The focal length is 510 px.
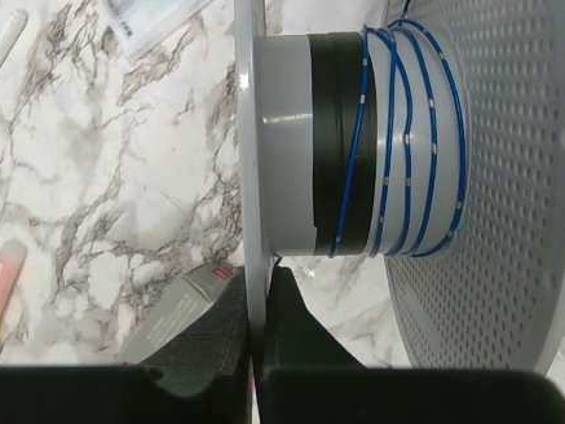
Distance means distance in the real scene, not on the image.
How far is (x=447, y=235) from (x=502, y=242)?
0.104 ft

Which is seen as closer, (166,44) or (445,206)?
(445,206)

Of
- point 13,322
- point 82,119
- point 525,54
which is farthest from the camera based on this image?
point 13,322

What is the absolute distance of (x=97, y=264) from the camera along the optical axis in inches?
18.51

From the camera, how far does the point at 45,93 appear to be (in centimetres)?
46.7

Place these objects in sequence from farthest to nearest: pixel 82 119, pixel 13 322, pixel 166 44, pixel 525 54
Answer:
1. pixel 13 322
2. pixel 82 119
3. pixel 166 44
4. pixel 525 54

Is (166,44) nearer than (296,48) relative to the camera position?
No

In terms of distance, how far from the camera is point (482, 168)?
14.5 centimetres

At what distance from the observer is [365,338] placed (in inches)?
15.53

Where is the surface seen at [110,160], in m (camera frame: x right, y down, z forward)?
(-0.153, -0.045, 0.453)

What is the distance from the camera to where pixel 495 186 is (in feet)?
0.454

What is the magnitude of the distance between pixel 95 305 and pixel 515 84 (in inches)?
17.30

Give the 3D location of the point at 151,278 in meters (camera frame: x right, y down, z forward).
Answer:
(-0.116, 0.059, 0.452)

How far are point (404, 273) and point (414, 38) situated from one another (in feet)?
0.309

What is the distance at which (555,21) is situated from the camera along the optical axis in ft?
0.346

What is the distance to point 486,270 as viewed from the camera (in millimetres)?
146

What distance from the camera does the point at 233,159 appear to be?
413 millimetres

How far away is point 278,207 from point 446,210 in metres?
0.053

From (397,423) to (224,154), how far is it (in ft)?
1.290

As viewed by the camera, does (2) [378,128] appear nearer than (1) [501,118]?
No

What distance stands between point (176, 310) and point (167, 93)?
0.590 feet

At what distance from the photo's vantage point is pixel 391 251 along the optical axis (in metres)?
0.175

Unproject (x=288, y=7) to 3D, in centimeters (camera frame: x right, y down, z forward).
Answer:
(0.5, -15.6, 38.4)
